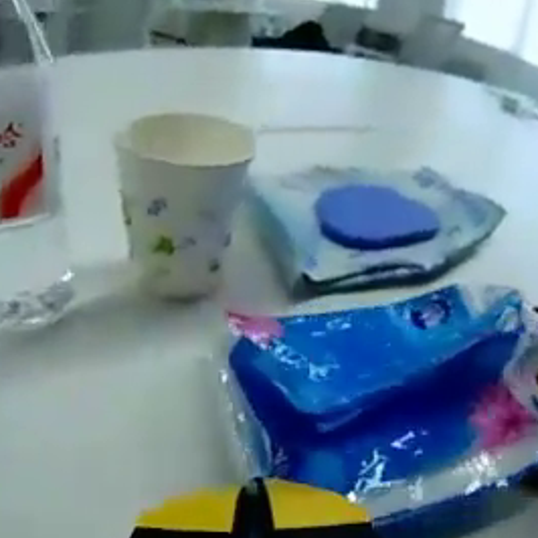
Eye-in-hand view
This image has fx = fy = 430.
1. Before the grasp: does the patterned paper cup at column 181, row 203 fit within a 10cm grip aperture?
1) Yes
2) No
1) Yes
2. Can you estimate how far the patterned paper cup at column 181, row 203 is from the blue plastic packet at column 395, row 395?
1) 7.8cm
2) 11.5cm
2) 11.5cm
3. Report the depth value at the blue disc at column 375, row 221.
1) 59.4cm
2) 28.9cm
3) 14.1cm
2) 28.9cm
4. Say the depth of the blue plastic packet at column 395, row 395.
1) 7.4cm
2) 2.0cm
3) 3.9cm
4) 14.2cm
4) 14.2cm
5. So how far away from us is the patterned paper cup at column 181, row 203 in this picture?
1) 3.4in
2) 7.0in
2) 7.0in
